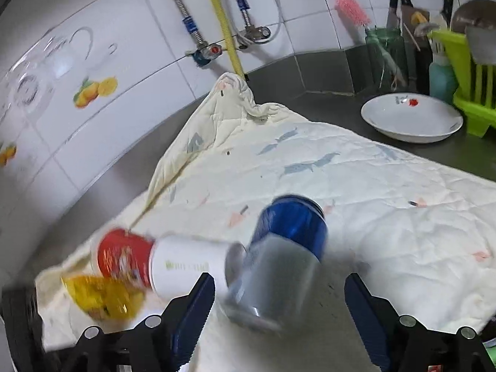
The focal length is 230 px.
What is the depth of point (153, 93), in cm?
37.4
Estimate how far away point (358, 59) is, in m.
0.43
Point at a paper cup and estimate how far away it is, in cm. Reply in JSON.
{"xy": [180, 259], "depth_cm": 19.2}
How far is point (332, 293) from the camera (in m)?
0.19
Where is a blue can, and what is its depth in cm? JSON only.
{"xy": [266, 298], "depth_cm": 14.1}
